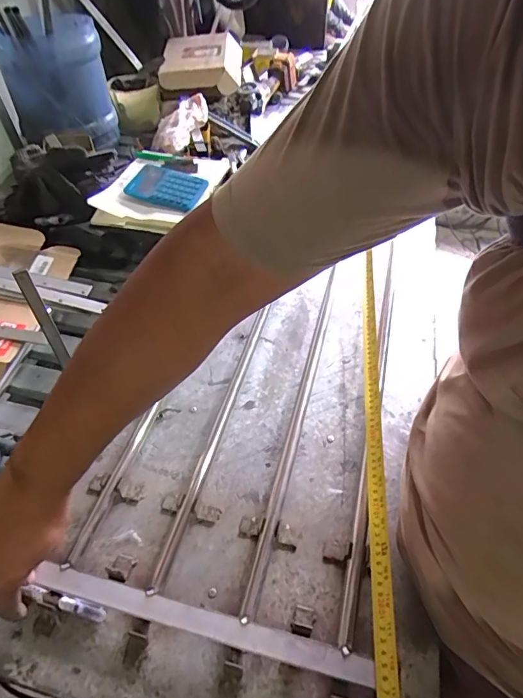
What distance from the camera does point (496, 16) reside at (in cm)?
21.3

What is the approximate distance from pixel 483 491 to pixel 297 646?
0.242 meters

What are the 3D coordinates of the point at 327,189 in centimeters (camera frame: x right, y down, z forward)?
(4.4, -10.7, 30.2)

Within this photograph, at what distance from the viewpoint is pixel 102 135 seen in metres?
1.170

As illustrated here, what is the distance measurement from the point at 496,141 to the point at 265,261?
0.535 ft

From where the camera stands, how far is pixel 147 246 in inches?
36.36

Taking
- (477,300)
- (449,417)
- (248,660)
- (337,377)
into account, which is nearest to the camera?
(477,300)

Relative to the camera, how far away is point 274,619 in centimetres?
44.5

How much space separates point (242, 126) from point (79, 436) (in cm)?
121.7

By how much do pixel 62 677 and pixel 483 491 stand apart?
41.9 cm

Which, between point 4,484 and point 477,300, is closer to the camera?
point 477,300

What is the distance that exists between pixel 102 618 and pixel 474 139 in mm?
517

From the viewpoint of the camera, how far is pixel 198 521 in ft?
1.690

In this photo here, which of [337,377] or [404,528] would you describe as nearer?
[404,528]

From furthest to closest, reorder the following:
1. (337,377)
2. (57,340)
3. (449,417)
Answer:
(337,377) → (57,340) → (449,417)

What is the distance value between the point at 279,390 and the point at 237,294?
0.321 metres

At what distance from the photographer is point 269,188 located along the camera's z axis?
0.316 metres

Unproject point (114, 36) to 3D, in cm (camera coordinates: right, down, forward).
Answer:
(-45.5, -96.4, 139.4)

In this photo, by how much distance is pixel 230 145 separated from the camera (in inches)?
48.66

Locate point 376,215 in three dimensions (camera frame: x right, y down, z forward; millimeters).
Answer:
(79, -91, 307)

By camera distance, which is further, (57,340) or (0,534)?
(57,340)

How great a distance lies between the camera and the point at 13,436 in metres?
0.606

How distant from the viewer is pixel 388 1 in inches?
9.80
